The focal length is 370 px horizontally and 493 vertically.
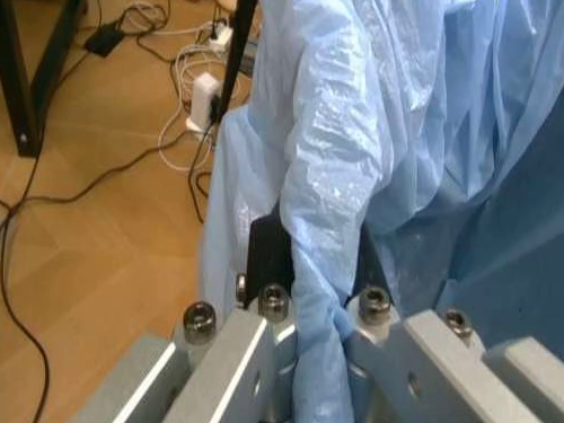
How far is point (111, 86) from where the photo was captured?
132.5cm

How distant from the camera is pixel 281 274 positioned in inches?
4.06

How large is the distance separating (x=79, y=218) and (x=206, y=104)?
1.566ft

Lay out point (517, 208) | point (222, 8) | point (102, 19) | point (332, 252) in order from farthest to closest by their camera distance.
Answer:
point (222, 8) > point (102, 19) > point (517, 208) > point (332, 252)

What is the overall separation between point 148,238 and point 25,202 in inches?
13.46

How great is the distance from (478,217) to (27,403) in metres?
0.882

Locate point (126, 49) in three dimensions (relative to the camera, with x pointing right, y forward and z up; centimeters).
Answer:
(-63.3, 146.7, 49.8)

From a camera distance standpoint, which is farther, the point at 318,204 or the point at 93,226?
the point at 93,226

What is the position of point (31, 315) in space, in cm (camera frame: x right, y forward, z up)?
(-58.5, 83.1, -18.2)

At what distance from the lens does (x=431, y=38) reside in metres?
0.136

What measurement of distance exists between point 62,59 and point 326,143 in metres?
1.463

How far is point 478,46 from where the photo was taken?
160mm

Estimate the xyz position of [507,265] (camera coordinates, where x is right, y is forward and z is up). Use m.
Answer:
(0.122, 0.199, -0.022)

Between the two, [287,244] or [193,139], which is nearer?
[287,244]

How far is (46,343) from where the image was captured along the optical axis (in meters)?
0.809

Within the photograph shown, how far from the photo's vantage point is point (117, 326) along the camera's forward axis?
0.871 metres

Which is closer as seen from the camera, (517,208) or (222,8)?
(517,208)

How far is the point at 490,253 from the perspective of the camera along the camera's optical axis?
0.206 metres

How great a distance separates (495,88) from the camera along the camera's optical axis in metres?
0.168

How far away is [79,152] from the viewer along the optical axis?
1120mm

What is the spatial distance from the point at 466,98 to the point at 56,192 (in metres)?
1.124

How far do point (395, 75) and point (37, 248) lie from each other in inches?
41.02

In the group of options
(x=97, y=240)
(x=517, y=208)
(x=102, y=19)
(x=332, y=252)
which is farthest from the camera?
(x=102, y=19)
